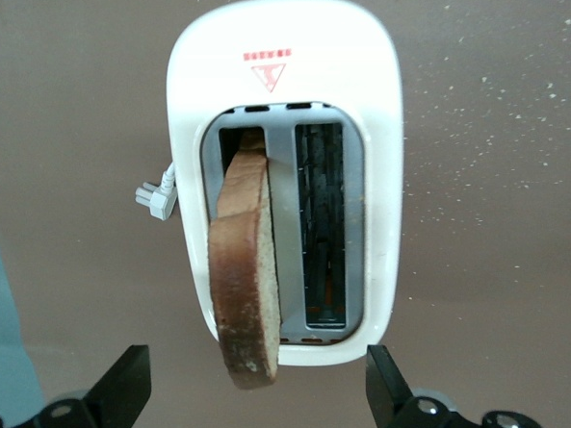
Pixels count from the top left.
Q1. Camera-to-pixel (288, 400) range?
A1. Maybe 47.4 centimeters.

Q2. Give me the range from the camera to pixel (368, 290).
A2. The camera is 21.7 centimeters from pixel (368, 290).

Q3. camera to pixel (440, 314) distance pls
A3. About 40.3 centimeters.

